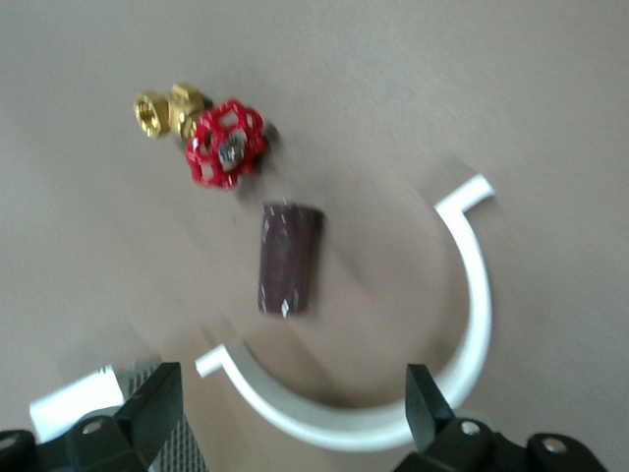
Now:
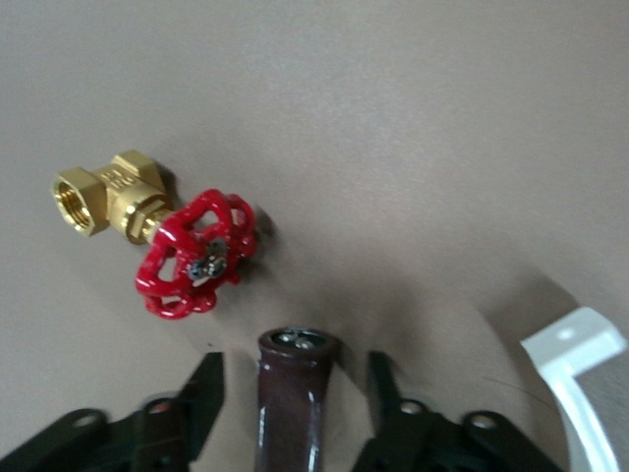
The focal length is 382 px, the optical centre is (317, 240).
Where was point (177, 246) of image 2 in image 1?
[210, 132]
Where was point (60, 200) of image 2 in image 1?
[140, 112]
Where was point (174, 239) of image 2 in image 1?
[208, 127]
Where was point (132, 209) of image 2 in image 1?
[183, 116]
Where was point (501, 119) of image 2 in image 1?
[430, 48]
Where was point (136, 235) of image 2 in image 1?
[186, 135]
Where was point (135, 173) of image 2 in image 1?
[186, 96]
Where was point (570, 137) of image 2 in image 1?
[476, 58]
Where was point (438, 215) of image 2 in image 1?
[387, 119]
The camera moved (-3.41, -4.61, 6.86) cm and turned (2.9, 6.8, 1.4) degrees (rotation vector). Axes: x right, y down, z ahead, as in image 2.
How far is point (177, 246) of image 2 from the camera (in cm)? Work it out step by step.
Same point in image 1: (210, 132)
Lens distortion: small
Corrected for the turn = (210, 132) rotated by (-2.9, -6.8, -1.4) degrees = (158, 152)
Parallax in y = 152 - 246 = -94 px
Pixels from centre = 152 - 240 = -88 px
Depth = (focal length × move down - pixels from centre × move ahead) / parallax = (382 × (-4.61) - (-88) × 6.86) / (-94) = (-1761.02 - (-603.68)) / (-94) = -1157.34 / (-94) = 12.3 cm
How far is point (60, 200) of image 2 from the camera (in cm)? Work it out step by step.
Same point in image 1: (140, 112)
Lens distortion: small
Corrected for the turn = (140, 112) rotated by (-2.9, -6.8, -1.4) degrees = (82, 131)
Parallax in y = 131 - 200 = -69 px
Pixels from centre = 131 - 240 = -109 px
Depth = (focal length × move down - pixels from centre × move ahead) / parallax = (382 × (-4.61) - (-109) × 6.86) / (-69) = (-1761.02 - (-747.74)) / (-69) = -1013.28 / (-69) = 14.7 cm
